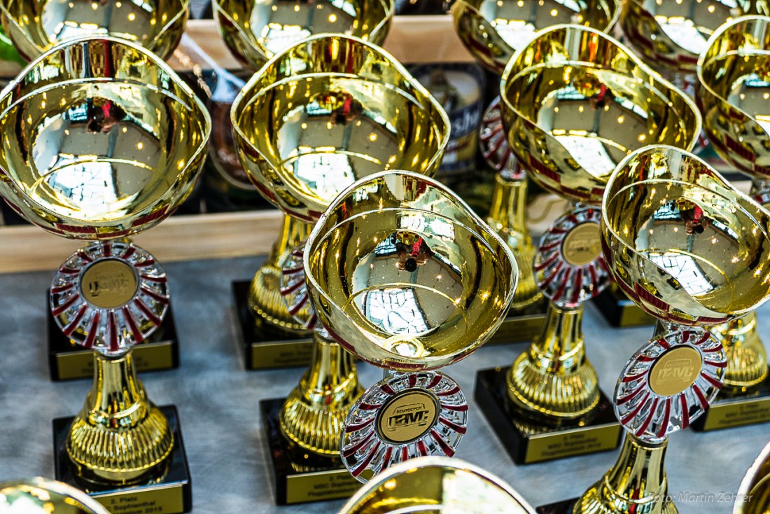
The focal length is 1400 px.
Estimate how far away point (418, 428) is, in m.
0.691
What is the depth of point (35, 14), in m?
0.860
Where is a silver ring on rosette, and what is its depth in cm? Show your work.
Position in the image: (403, 422)
Endpoints: (340, 453), (462, 393)
Size in the image = √((462 − 340)² + (453 − 393)²) = 136 px
Actual size ≈ 6.6 cm
Distance from the camera = focal length × actual size ÷ size in the image = 1400 × 6.6 ÷ 136 = 67.9 cm
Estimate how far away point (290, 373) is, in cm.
91.4
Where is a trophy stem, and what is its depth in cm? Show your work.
Position in the image: (516, 236)
Endpoints: (503, 171), (528, 313)
Size in the image = √((528 − 503)² + (313 − 171)²) = 144 px
Actual size ≈ 9.9 cm
Distance from the camera = focal length × actual size ÷ size in the image = 1400 × 9.9 ÷ 144 = 96.2 cm
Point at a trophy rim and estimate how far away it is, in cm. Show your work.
Position in the image: (279, 171)
Endpoints: (235, 134), (443, 108)
Size in the image = √((443 − 235)² + (134 − 108)²) = 210 px
Actual size ≈ 11.4 cm
Distance from the camera = focal length × actual size ÷ size in the image = 1400 × 11.4 ÷ 210 = 76.0 cm
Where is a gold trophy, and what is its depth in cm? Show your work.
Position in the image: (301, 177)
Endpoints: (301, 501), (339, 38)
Size in the image = √((339 − 301)² + (501 − 38)²) = 465 px
Actual size ≈ 26.4 cm
Distance from the camera = focal length × actual size ÷ size in the image = 1400 × 26.4 ÷ 465 = 79.5 cm
